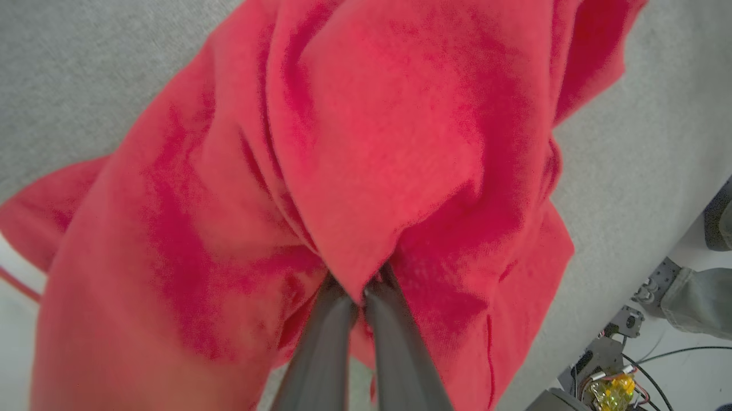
The z-distance from the camera to the point at (x=145, y=62) is 12 centimeters.
The distance between the lens and the point at (x=210, y=24) is 12 centimeters.
A straight line from the point at (x=637, y=86) to the point at (x=210, y=24) would be 27 centimeters long.
Comparing the point at (x=621, y=226) with the point at (x=180, y=35), the object at greater depth is the point at (x=621, y=226).
